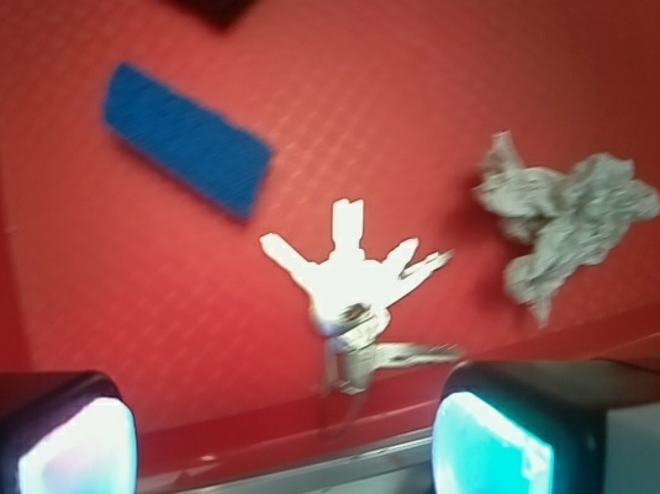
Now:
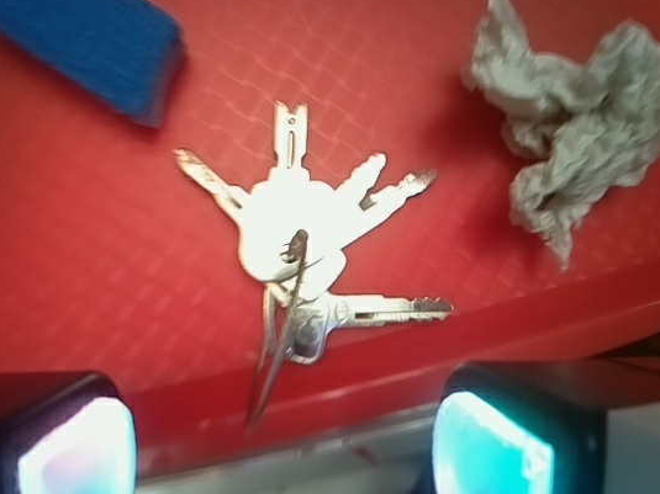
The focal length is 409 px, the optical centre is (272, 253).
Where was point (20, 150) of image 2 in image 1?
[141, 230]
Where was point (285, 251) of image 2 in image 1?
[346, 312]
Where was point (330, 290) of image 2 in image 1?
[376, 339]
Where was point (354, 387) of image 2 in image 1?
[395, 411]
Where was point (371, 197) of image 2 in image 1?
[408, 270]
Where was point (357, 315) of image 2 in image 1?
[394, 358]
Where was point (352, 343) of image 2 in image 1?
[390, 378]
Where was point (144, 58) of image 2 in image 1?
[251, 175]
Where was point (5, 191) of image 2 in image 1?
[129, 261]
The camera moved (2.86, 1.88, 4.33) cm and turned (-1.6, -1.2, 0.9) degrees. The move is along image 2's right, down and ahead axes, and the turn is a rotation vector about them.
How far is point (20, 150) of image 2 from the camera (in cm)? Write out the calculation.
Match in image 1: (141, 230)
Lens distortion: too large to triangulate
Depth by eye ≈ 12.3 cm
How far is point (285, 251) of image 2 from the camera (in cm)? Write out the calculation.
Match in image 1: (346, 312)
Lens distortion: small
Without the rotation = (346, 312) rotated by (1.6, 1.2, -0.9) degrees = (355, 299)
Disparity in x = 355 - 285 = 70 px
Pixels from centre = 355 - 272 = 83 px
Depth = (focal length * move right - pixels from centre * move ahead) / disparity = (409 * 2.86 - 83 * 4.33) / 70 = (1169.74 - 359.39) / 70 = 810.35 / 70 = 11.6 cm
